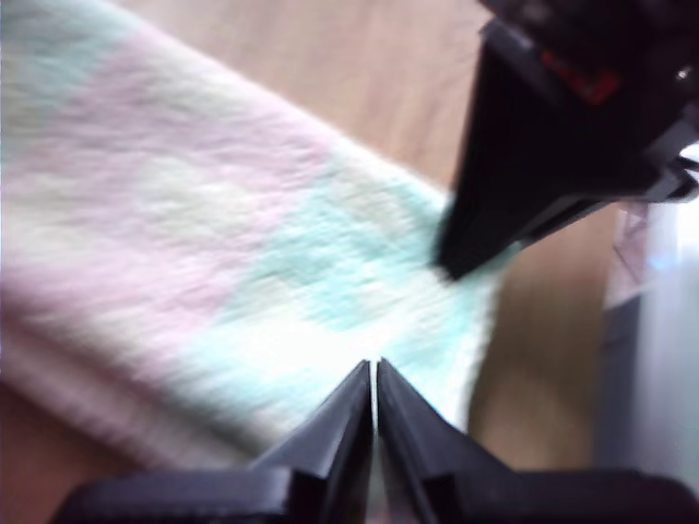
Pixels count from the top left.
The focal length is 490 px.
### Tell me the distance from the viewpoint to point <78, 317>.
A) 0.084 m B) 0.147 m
B

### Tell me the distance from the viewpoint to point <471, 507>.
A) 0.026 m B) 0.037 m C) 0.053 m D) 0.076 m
C

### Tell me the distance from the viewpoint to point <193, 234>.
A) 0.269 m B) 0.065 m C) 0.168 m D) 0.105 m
C

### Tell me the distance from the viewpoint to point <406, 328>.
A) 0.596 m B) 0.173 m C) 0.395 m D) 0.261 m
B

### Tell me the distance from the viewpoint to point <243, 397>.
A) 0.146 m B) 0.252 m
A

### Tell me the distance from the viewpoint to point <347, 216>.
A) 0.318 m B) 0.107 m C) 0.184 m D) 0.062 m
C

